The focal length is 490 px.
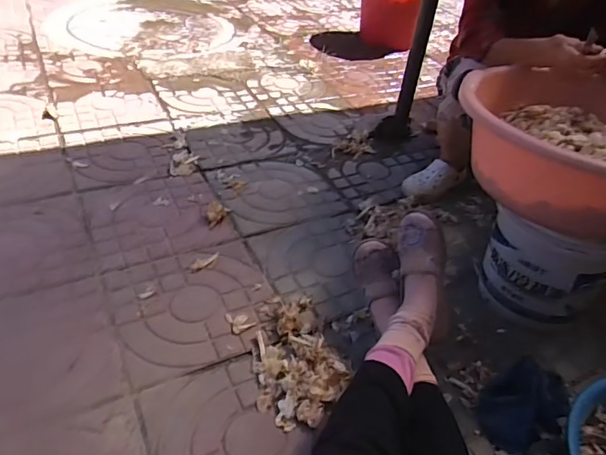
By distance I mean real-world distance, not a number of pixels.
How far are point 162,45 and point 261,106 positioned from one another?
0.597 m

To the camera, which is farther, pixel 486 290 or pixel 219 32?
pixel 219 32

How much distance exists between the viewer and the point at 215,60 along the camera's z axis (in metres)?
1.839

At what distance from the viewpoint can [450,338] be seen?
35.58 inches

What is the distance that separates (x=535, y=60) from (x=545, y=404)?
2.066ft

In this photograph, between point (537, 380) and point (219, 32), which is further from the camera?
point (219, 32)

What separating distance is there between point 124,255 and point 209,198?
25.0 centimetres

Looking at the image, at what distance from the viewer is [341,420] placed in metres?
0.609

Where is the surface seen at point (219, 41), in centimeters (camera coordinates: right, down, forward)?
(-32.8, -74.5, 201.4)

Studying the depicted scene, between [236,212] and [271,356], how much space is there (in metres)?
0.435

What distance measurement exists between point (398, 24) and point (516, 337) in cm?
141.9

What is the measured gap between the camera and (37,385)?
804 mm

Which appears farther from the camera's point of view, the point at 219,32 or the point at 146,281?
the point at 219,32

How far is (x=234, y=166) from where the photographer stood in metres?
1.338

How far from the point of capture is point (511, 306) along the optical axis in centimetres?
90.4

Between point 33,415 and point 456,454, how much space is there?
0.624 m

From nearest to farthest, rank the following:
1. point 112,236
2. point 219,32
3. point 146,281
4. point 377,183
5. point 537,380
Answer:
point 537,380
point 146,281
point 112,236
point 377,183
point 219,32

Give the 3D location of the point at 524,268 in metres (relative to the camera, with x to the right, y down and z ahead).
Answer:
(0.401, 0.074, 0.857)

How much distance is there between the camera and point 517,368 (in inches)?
29.91

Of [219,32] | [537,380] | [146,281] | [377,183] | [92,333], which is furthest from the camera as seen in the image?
[219,32]

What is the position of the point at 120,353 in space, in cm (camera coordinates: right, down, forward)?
(-31.5, 21.9, 87.0)

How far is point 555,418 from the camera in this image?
69.1cm

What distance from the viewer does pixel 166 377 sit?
0.836m
